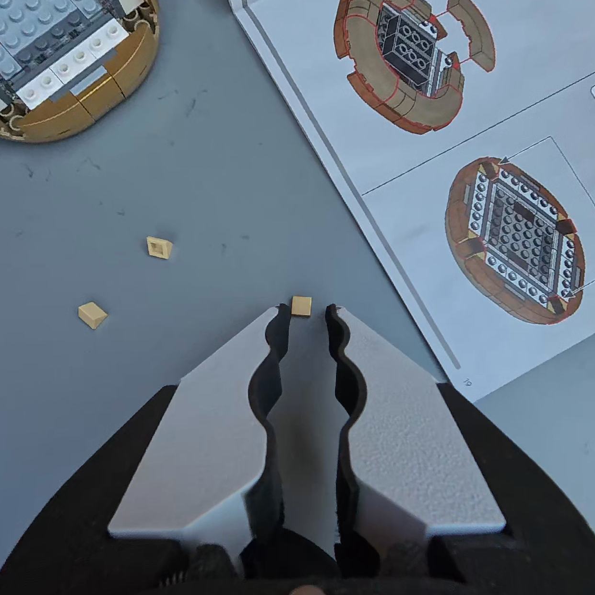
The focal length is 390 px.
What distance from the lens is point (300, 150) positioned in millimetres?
174

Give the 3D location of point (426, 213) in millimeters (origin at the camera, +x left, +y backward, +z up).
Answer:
(-54, -165, 34)

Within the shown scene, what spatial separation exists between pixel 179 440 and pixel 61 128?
0.149 m

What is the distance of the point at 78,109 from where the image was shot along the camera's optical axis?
0.541ft

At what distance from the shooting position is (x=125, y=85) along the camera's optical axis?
171mm

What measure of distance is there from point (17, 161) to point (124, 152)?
0.149 feet

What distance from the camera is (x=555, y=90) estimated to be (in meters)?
0.175

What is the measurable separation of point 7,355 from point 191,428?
4.83 inches

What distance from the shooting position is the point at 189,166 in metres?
0.175

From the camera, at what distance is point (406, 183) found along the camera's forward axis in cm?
16.8

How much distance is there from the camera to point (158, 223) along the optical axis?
0.556 feet

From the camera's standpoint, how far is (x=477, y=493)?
0.064m

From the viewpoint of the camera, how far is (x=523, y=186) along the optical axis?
0.166m

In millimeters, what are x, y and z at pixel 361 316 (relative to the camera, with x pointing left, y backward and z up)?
(-26, -157, -9)

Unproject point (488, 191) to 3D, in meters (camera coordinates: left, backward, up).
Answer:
(-0.081, -0.166, 0.043)
